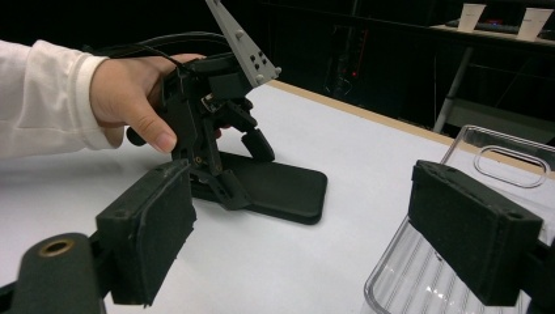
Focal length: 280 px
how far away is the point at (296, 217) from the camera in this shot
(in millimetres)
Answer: ~252 mm.
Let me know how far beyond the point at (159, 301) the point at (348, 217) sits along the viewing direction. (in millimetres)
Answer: ~83 mm.
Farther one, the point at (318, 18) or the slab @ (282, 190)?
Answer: The point at (318, 18).
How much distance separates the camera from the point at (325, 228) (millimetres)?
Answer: ~251 mm.
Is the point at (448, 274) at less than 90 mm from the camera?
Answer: No.
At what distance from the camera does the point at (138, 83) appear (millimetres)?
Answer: ~234 mm.
